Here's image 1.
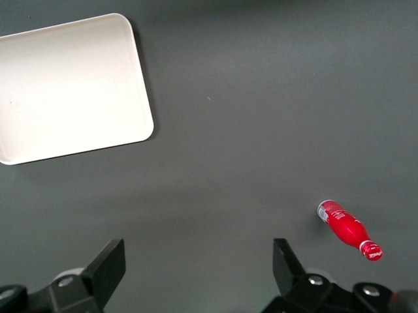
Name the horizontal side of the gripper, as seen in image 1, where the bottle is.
right
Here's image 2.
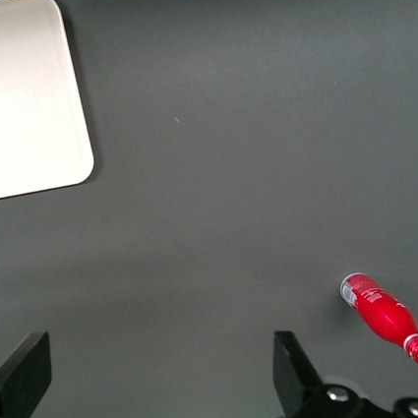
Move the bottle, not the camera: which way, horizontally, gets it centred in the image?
left
